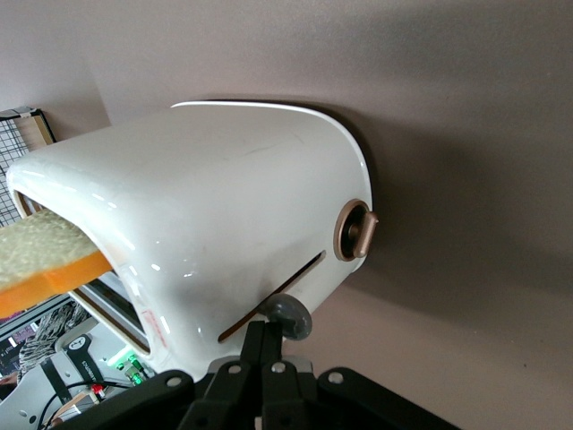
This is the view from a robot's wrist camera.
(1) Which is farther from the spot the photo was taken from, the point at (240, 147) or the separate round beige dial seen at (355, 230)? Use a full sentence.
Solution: Of the point at (240, 147) and the separate round beige dial seen at (355, 230), the one sitting further away is the separate round beige dial seen at (355, 230).
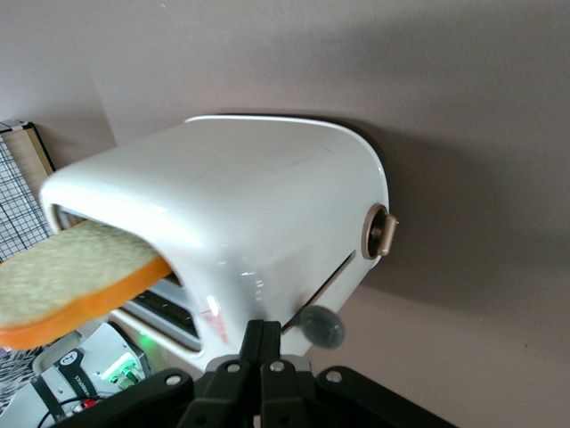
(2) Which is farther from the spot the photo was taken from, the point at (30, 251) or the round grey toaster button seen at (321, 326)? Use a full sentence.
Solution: Of the point at (30, 251) and the round grey toaster button seen at (321, 326), the one sitting further away is the point at (30, 251).
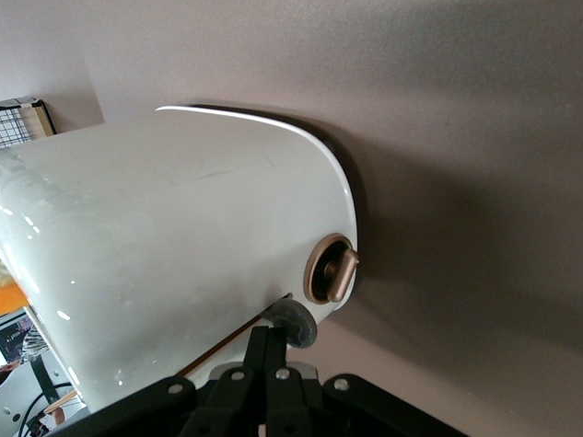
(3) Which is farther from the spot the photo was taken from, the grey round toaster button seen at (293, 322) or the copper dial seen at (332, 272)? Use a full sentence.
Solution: Of the grey round toaster button seen at (293, 322) and the copper dial seen at (332, 272), the one sitting further away is the copper dial.
